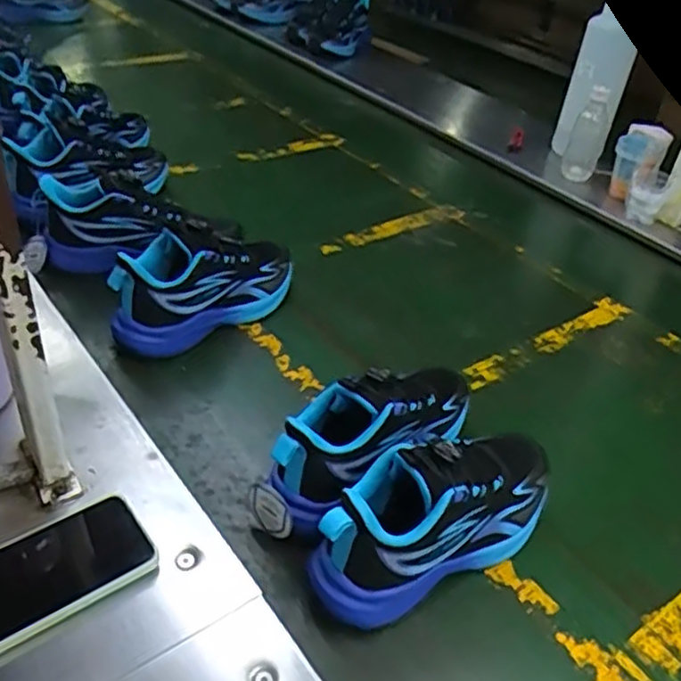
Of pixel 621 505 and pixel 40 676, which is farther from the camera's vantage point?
pixel 621 505

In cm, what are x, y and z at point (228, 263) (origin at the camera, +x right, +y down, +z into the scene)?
(-12.1, -8.3, 75.1)

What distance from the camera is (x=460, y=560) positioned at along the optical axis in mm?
533

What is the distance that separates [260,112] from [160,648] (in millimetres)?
1100

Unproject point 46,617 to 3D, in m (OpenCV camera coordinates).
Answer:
(-0.196, 0.185, 0.465)

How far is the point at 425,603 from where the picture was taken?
0.527 m

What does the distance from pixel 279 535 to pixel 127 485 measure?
13.3 cm

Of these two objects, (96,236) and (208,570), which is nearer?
(208,570)

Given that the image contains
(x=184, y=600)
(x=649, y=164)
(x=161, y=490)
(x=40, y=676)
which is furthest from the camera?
(x=649, y=164)

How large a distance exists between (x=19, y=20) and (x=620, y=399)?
133.6cm

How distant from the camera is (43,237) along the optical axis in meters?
0.842

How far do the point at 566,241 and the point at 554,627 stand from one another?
2.831ft

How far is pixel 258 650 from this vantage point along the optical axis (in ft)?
1.550

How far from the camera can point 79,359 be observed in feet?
2.284

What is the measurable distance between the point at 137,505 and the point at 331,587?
171mm

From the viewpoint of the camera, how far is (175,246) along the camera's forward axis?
0.744m

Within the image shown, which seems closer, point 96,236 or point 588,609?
point 588,609

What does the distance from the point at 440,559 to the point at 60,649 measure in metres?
0.273

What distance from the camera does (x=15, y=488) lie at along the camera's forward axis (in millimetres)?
556

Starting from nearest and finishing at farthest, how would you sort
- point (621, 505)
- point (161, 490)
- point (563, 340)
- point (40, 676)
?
1. point (40, 676)
2. point (161, 490)
3. point (621, 505)
4. point (563, 340)

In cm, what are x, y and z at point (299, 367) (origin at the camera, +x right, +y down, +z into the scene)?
(-4.5, 2.9, 74.9)

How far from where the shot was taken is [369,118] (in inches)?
52.44

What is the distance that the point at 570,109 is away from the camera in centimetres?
118.1
